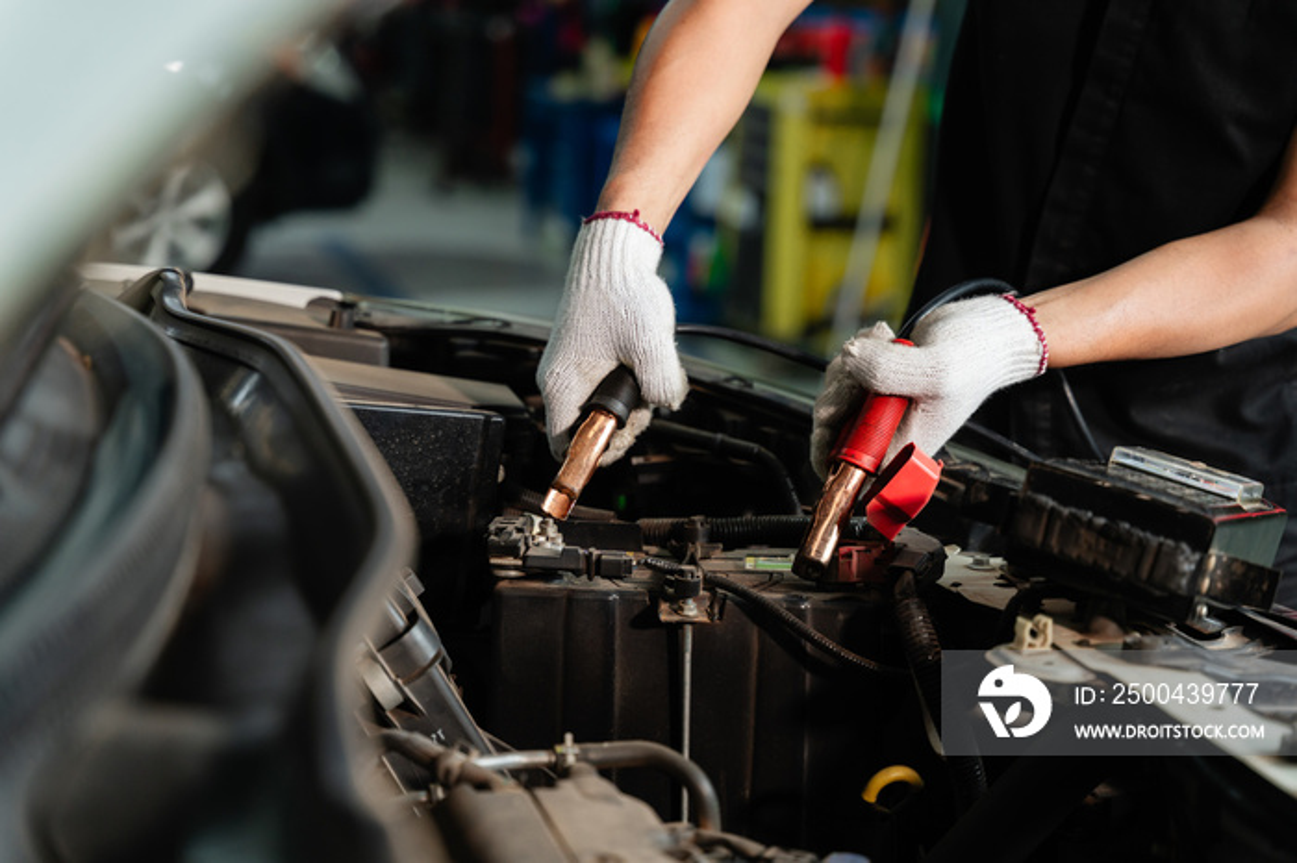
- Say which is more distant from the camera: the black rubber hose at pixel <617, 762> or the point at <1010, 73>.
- Comparing the black rubber hose at pixel <617, 762> with the point at <1010, 73>, the object at greater depth is the point at <1010, 73>.
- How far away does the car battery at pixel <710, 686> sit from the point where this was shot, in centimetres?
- The car battery at pixel <710, 686> lies at roughly 102.0 centimetres from the camera.
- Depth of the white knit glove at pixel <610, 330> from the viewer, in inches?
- The white knit glove at pixel <610, 330> has a depth from the camera of 46.0 inches.
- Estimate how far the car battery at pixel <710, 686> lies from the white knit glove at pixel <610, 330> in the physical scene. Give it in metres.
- As the crow flies, the white knit glove at pixel <610, 330> to the car battery at pixel <710, 686> is 0.259 metres.
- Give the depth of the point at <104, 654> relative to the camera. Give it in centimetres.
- From where the picture was taken, the point at <104, 654> is about 72.8 centimetres away.
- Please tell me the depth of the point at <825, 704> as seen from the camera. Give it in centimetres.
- The depth of the point at <825, 704> is 102.0 centimetres.
